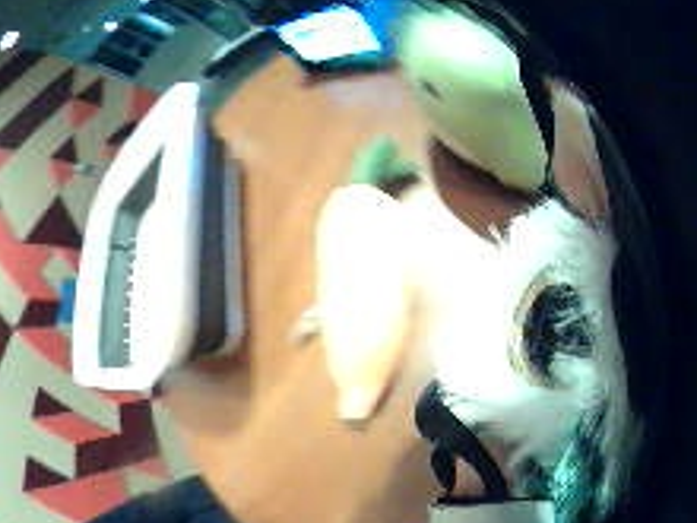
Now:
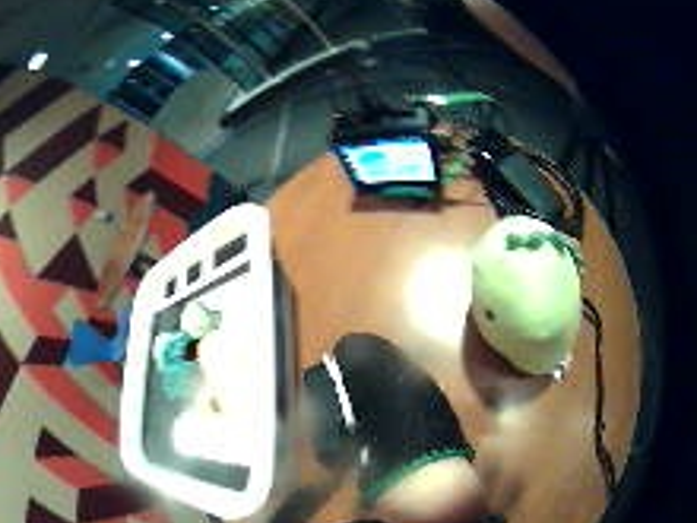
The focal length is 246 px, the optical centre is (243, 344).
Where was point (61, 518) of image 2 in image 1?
[59, 473]
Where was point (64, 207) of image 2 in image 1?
[45, 170]
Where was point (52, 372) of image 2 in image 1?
[45, 333]
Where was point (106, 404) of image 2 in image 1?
hidden
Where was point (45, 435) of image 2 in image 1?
[42, 395]
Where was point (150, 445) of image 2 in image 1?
[106, 355]
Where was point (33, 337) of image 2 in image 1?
[24, 300]
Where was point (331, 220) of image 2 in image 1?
[283, 100]
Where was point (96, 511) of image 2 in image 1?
[94, 464]
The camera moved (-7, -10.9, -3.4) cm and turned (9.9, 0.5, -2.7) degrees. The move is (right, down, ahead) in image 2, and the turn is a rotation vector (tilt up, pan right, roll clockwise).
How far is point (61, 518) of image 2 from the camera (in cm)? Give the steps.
In image 1: (59, 473)
Lens distortion: too large to triangulate
Estimated depth: about 89.0 cm
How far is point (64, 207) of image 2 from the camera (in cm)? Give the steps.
In image 1: (45, 170)
Lens distortion: too large to triangulate
Estimated depth: about 179.6 cm
